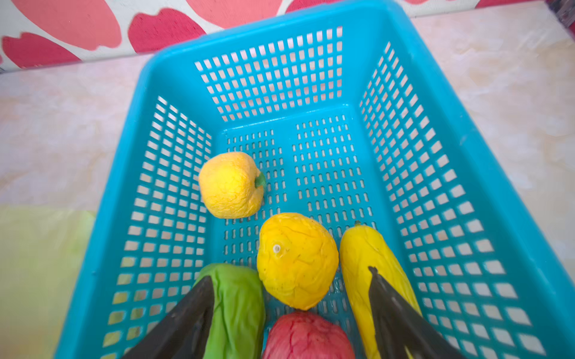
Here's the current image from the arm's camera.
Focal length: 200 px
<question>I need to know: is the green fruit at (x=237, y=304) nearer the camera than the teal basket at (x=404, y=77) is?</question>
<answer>Yes</answer>
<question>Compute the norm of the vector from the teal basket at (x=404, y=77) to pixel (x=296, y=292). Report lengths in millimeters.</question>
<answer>185 mm</answer>
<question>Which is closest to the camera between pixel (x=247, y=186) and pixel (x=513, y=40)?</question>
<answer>Pixel (x=247, y=186)</answer>
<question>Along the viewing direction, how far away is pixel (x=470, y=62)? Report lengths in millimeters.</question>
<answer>276 mm</answer>
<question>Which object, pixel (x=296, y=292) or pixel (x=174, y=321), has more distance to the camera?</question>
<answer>Pixel (x=296, y=292)</answer>
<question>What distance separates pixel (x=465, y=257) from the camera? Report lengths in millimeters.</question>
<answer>128 mm</answer>
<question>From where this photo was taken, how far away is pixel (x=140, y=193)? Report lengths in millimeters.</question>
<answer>165 mm</answer>
